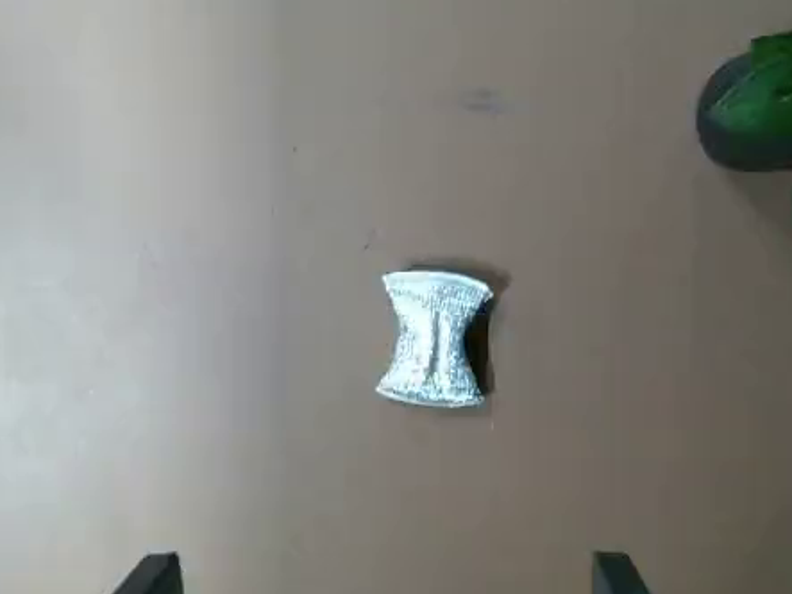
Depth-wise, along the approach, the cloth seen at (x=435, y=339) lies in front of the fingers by four hundred thirty-two millimetres.
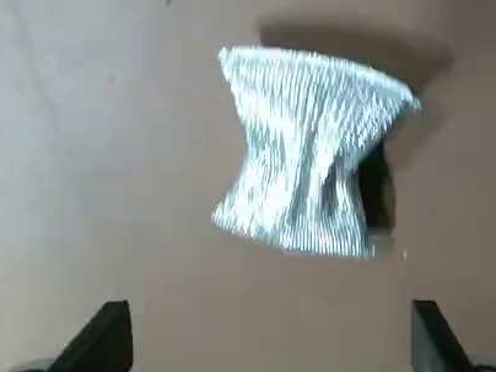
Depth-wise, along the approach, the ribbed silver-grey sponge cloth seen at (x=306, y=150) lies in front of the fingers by seventy-six millimetres.
